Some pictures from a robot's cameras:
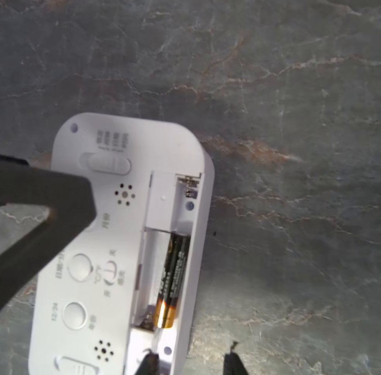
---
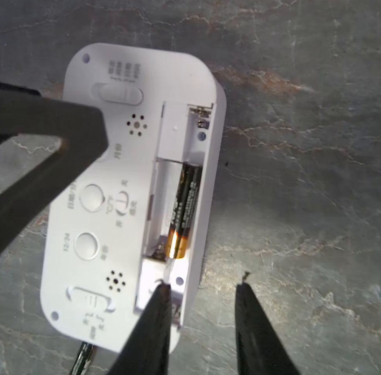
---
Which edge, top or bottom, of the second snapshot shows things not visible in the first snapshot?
bottom
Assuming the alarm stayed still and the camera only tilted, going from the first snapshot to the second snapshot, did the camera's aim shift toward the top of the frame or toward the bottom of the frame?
toward the bottom of the frame
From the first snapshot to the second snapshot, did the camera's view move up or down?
down
